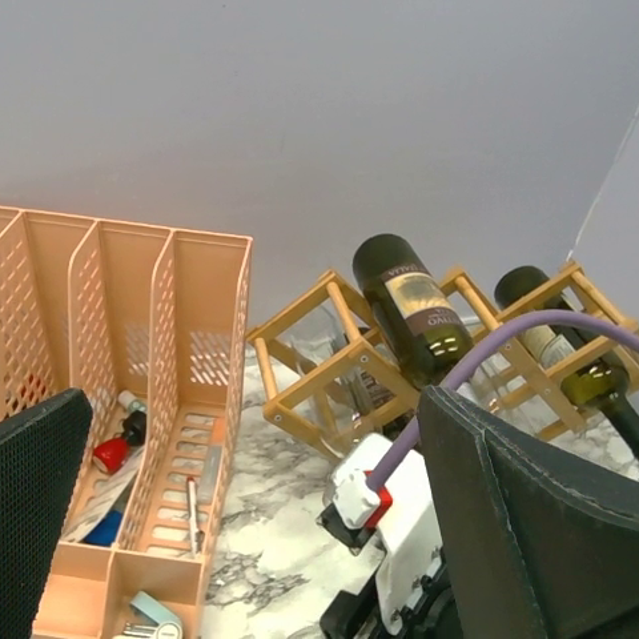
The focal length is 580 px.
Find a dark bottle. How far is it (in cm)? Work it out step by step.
Location: (426, 333)
Endpoints: (378, 323), (441, 291)
Apparent size = √((441 - 378)² + (323 - 291)²) = 71 px
Actual size ≈ 7.0 cm
Distance = focal length · actual size / apparent size = 580 · 7.0 / 71 = 57.2 cm
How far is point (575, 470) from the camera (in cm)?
9.0
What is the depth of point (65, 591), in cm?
54.8
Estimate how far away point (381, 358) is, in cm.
54.3
